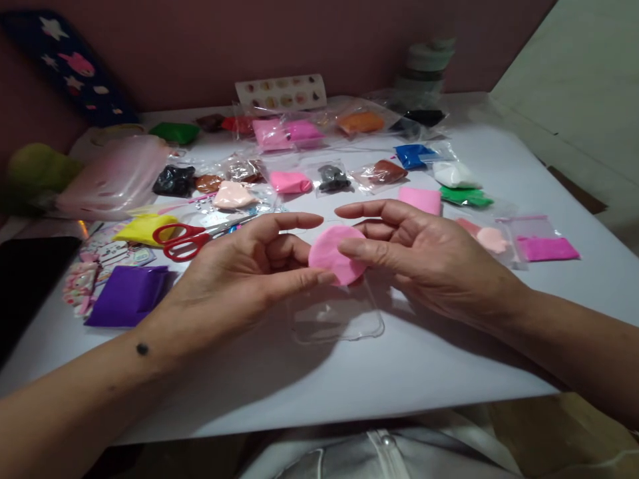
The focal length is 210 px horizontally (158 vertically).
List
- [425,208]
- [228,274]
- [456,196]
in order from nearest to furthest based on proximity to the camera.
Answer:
1. [228,274]
2. [425,208]
3. [456,196]

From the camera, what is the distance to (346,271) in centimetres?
14.7

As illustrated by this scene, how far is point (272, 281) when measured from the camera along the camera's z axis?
0.396 ft

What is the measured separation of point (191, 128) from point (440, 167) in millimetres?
380

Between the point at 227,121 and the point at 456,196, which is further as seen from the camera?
the point at 227,121

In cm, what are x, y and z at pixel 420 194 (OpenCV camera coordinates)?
(11.2, -6.6, 23.6)

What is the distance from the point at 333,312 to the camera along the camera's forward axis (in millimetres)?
186

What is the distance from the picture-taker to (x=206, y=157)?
1.049 feet

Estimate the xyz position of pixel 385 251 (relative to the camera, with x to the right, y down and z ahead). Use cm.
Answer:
(3.7, 0.9, 12.0)

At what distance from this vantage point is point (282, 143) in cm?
31.0

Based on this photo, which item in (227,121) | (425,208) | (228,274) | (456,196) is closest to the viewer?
(228,274)

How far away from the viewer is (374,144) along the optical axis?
0.331 meters

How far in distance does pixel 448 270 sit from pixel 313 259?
0.256 ft

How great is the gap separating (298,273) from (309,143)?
0.954 feet

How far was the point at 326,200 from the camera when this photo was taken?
0.267 meters

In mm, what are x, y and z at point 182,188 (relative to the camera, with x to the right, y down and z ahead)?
(-172, -86, 264)

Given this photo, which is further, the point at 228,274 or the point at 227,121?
the point at 227,121

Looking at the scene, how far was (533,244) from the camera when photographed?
22.3 centimetres

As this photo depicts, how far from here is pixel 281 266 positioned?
0.539 ft

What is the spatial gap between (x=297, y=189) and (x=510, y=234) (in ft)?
0.785

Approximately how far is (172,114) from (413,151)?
452 mm

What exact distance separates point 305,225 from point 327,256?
0.036 m
